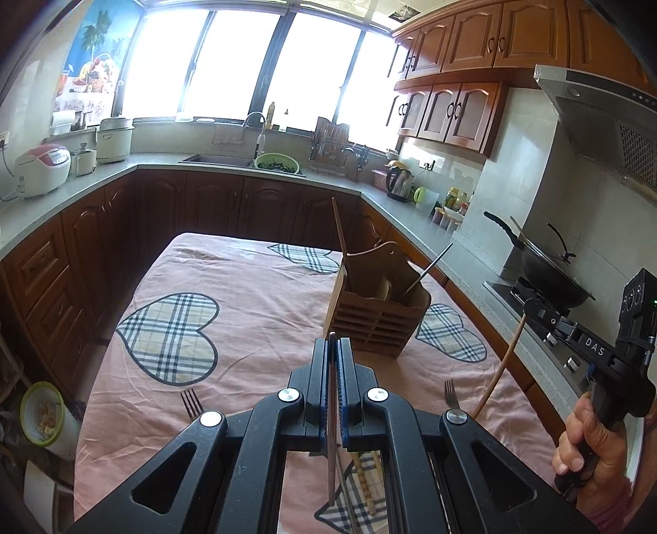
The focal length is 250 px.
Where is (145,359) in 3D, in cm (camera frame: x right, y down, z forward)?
(-28.0, 11.9, 30.3)

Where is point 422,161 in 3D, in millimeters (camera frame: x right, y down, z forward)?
(750, -970, 1809)

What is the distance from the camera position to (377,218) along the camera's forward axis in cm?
142.8

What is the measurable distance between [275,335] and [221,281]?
0.614 ft

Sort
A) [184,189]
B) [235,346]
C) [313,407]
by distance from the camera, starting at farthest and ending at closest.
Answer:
[184,189] → [235,346] → [313,407]

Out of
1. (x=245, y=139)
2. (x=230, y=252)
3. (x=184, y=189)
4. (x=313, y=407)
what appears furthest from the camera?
(x=245, y=139)

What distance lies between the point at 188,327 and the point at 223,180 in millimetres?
1218

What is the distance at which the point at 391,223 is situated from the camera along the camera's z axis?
1.260 metres

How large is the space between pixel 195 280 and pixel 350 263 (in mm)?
333

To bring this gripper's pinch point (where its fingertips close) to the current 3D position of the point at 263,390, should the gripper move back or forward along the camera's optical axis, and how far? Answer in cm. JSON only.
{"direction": "forward", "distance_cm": 20.9}

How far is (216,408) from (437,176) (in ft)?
6.386

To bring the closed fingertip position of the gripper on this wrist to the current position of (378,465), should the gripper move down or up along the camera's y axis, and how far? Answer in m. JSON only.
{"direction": "down", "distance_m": 0.212}

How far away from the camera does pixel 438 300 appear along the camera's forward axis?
2.307 feet

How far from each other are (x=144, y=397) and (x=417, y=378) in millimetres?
457

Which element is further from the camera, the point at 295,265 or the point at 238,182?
the point at 238,182

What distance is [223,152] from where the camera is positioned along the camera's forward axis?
1.671 meters

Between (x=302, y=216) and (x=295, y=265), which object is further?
(x=302, y=216)

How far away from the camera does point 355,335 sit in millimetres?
440

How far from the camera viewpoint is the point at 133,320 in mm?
353

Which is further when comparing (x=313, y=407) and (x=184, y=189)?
(x=184, y=189)

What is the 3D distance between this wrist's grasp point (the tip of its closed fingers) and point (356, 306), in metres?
0.279

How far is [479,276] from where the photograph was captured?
865mm

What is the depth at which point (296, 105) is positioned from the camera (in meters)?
1.615

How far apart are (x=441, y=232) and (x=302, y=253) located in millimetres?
901

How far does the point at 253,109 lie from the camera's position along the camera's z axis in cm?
155.9

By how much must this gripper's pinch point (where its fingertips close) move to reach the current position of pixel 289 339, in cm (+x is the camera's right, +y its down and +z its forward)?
(-7.1, 6.9, 31.2)

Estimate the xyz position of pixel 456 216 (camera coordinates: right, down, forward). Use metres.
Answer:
(0.710, -0.363, 1.281)
